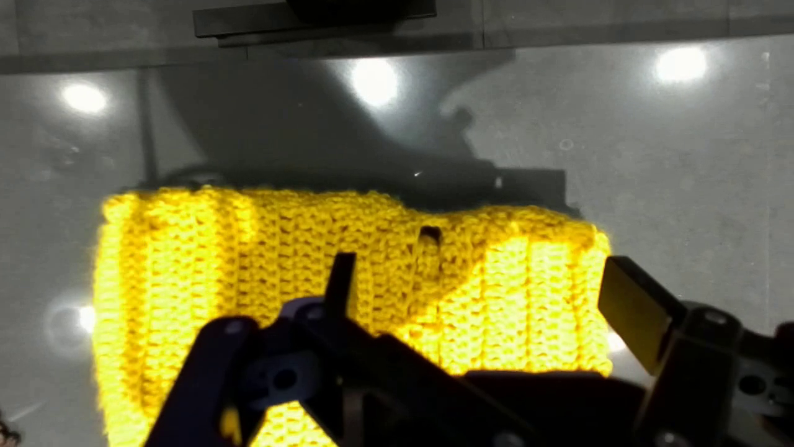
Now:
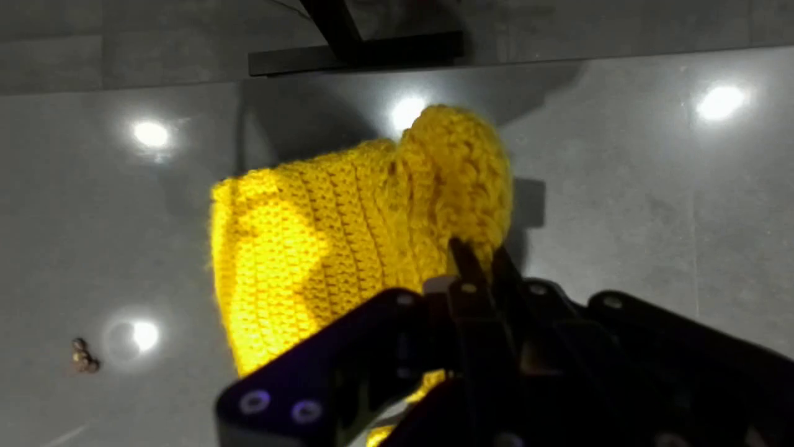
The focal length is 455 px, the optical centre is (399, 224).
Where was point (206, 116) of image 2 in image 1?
[150, 112]
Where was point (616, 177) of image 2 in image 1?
[679, 191]
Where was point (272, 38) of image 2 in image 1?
out of view
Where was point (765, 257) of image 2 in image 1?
out of view
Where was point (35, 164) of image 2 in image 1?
out of view
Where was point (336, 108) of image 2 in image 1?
[326, 103]
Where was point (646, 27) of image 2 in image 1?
out of view
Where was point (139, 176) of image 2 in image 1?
[61, 193]
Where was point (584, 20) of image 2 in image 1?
out of view
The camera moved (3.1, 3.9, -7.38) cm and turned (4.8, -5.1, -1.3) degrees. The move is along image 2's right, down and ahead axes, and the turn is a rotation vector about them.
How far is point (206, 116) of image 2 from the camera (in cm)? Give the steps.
In image 1: (150, 112)
Lens distortion: small
Without the rotation = (150, 112) rotated by (-4.8, 5.1, 1.3) degrees = (206, 151)
Parallax in y = 151 - 116 = 35 px
Pixels from centre = 151 - 224 = -73 px
Depth = (focal length × move down - pixels from centre × move ahead) / parallax = (455 × 3.9 - (-73) × (-7.38)) / 35 = (1774.5 - 538.74) / 35 = 1235.76 / 35 = 35.3 cm
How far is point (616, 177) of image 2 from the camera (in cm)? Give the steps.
In image 1: (679, 191)
Lens distortion: small
Without the rotation = (679, 191) rotated by (-4.8, 5.1, 1.3) degrees = (738, 236)
Parallax in x = 738 - 616 = 122 px
Pixels from centre = 738 - 399 = 339 px
Depth = (focal length × move right - pixels from centre × move ahead) / parallax = (455 × 3.1 - 339 × (-7.38)) / 122 = (1410.5 - (-2501.82)) / 122 = 3912.32 / 122 = 32.1 cm
